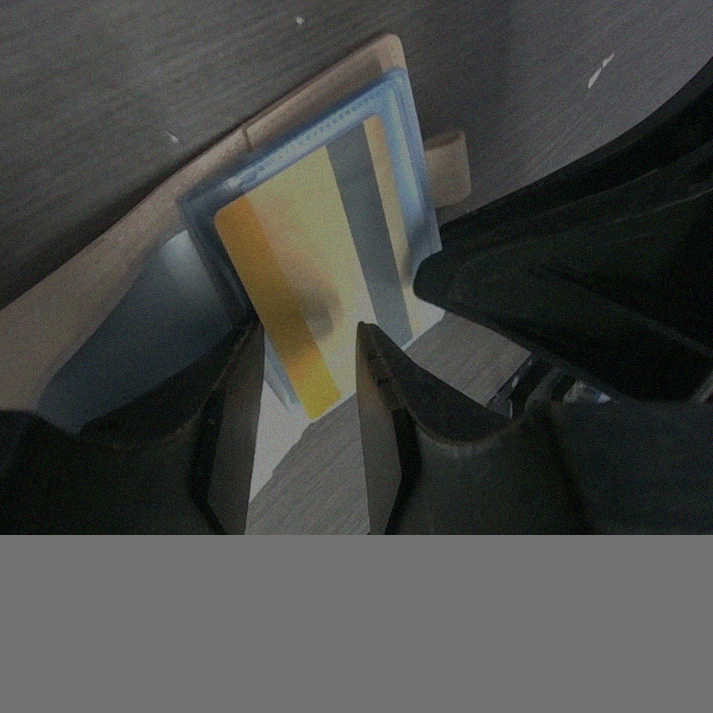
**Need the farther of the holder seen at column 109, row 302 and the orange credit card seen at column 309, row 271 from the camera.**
orange credit card

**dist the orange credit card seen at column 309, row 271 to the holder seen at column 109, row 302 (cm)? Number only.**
5.5

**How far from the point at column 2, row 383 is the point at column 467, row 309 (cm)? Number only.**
12.7

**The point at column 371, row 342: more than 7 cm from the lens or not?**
yes

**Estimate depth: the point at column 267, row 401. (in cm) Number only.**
16.1

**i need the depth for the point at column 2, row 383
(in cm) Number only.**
10.4

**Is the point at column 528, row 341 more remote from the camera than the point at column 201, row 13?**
yes

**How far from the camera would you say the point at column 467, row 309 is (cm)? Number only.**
16.5

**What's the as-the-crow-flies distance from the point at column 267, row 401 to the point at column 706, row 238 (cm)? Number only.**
12.8

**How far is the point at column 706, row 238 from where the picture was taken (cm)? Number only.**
13.3

